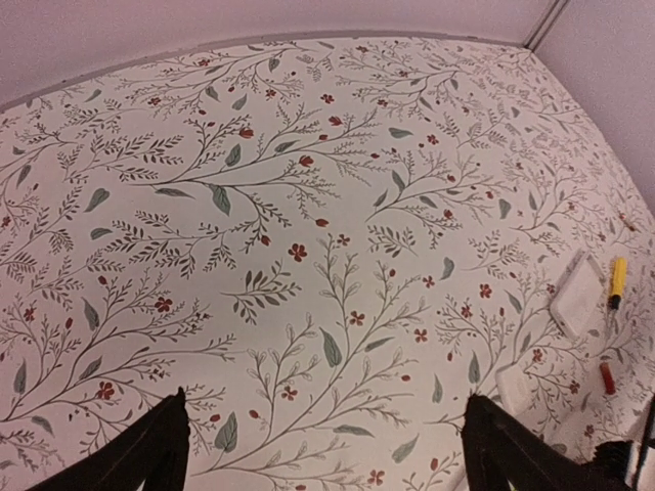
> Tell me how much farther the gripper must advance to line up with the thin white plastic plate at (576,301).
212 millimetres ahead.
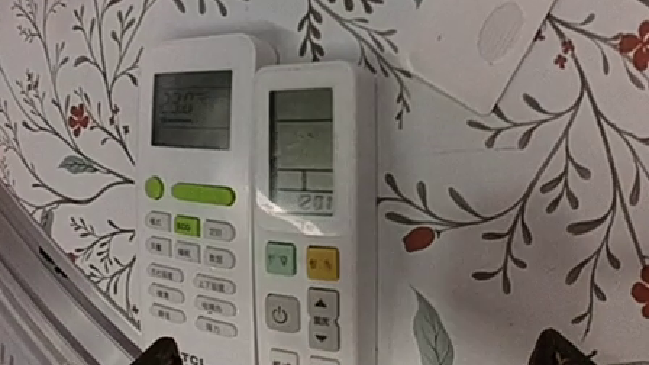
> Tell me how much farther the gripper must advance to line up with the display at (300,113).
71 millimetres ahead.
